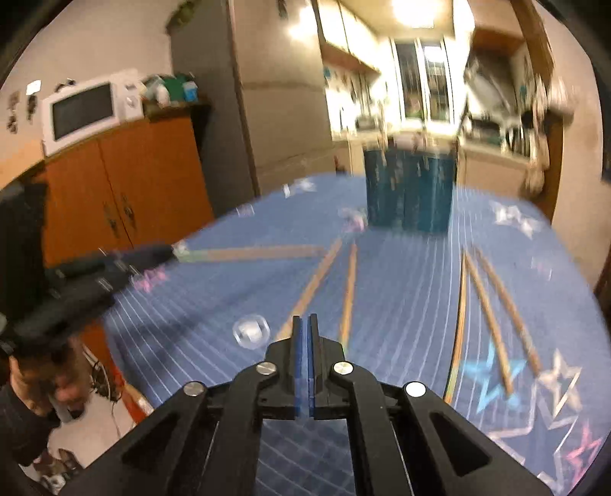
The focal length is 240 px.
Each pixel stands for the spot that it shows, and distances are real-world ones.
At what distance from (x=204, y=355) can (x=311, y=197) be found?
1.534 feet

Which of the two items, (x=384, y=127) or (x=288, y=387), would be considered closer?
(x=288, y=387)

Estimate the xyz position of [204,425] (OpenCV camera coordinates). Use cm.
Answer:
(-3.3, 5.4, 5.7)

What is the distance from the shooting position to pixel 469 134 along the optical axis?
140.0 centimetres

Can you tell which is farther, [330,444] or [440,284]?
[440,284]

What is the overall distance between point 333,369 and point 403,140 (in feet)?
10.312

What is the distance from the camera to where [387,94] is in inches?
100.77

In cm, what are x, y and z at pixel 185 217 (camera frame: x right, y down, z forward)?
(-50.8, -18.2, 90.4)

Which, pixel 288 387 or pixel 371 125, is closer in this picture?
pixel 288 387

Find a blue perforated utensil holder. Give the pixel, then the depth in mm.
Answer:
[409, 191], 324 mm

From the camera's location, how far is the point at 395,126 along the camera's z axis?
2.756m

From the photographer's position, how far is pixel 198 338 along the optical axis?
22.6 centimetres

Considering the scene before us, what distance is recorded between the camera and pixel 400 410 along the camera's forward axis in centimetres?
6.3

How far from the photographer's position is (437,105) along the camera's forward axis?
2.377 m

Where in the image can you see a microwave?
(88, 111)

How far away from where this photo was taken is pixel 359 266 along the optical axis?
0.991ft

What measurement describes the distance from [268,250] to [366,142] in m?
1.778

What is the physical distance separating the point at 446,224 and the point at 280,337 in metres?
0.312

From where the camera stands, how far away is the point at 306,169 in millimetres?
1065
